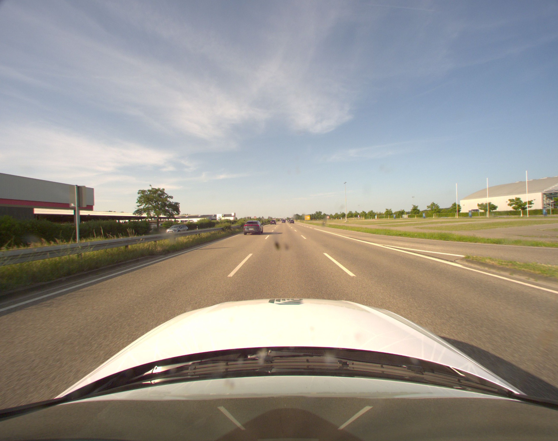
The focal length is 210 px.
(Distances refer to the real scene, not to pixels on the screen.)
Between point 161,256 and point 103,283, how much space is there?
3.94 metres

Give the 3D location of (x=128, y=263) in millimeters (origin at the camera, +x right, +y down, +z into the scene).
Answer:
(-5446, 1519, 7357)

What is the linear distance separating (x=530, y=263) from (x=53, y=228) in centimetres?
4034

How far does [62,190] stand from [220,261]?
4565 centimetres

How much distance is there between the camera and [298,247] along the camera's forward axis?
38.2 feet

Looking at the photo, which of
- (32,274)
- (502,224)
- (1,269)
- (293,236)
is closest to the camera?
(1,269)

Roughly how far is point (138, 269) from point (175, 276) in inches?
71.1

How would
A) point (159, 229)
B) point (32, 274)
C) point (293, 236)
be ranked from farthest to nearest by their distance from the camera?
point (159, 229), point (293, 236), point (32, 274)

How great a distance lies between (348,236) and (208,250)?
1287 cm

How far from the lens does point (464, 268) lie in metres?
6.24

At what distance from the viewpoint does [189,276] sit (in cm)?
586

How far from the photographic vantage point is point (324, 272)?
6.12 meters

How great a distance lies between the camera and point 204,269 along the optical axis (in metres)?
6.77

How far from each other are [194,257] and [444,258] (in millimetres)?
9890

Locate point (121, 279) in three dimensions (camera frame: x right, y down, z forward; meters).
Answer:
(-4.29, 1.58, 5.54)

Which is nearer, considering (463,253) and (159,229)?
(463,253)

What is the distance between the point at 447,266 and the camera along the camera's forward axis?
6.53 meters

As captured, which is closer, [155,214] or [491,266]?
[491,266]

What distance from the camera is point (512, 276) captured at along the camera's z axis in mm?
5363

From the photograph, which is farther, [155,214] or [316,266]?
[155,214]

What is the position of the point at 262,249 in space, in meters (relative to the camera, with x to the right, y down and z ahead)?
(-1.06, 1.60, 11.12)

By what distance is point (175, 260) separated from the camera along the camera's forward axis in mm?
8274

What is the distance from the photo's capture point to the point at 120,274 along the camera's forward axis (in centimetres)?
614
